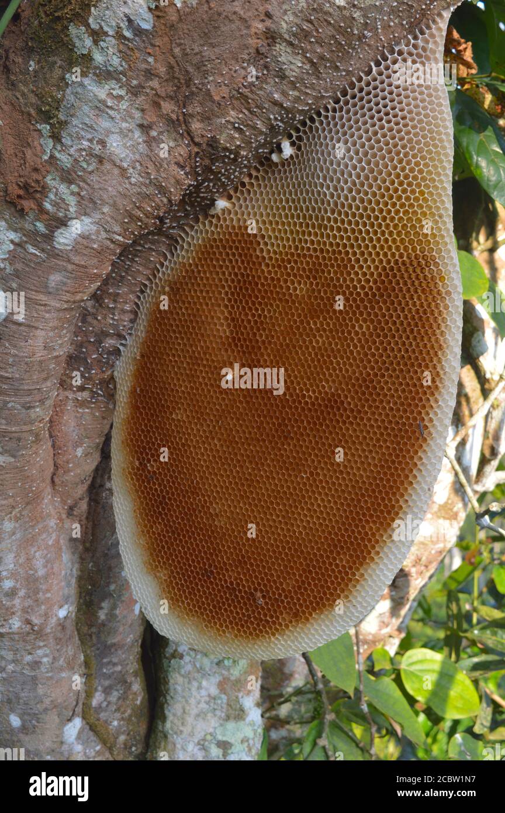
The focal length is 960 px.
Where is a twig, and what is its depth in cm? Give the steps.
Pixel: (362, 692)
Opposite edges: (356, 625), (373, 758)
Span in the image = √((373 - 356)² + (758 - 625)²) = 134 px
Actual span ≈ 10.3 cm
Depth = focal length · actual span / span in the image = 960 · 10.3 / 134 = 73.8 cm
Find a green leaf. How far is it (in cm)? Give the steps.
Pixel: (438, 684)
Opposite edges: (404, 656), (477, 713)
Span in the image = √((477 - 404)² + (713 - 656)²) = 93 px
Actual span ≈ 7.4 cm
Depth = focal length · actual span / span in the image = 960 · 7.4 / 93 = 76.4 cm
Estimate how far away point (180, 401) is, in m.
0.563
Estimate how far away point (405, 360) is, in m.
0.511
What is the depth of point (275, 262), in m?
0.526
